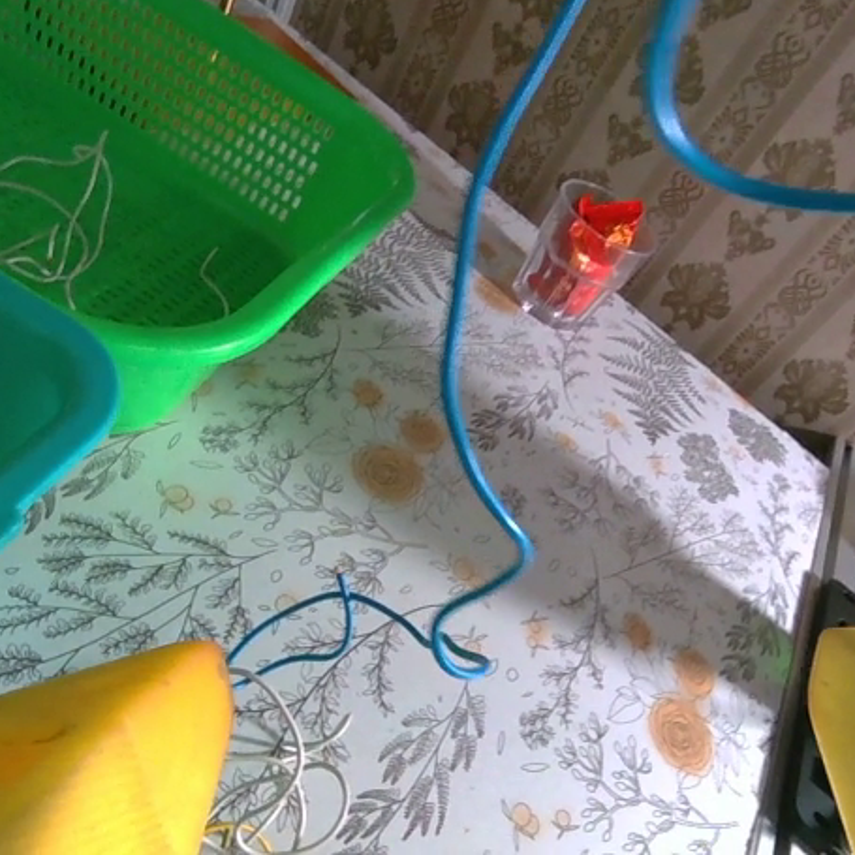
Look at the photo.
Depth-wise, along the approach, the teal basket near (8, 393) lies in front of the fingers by 5 inches.
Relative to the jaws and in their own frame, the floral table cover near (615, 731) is 2 inches right, 9 inches down and 7 inches forward.
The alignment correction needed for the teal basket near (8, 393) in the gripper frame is 6 inches left and 1 inch down.
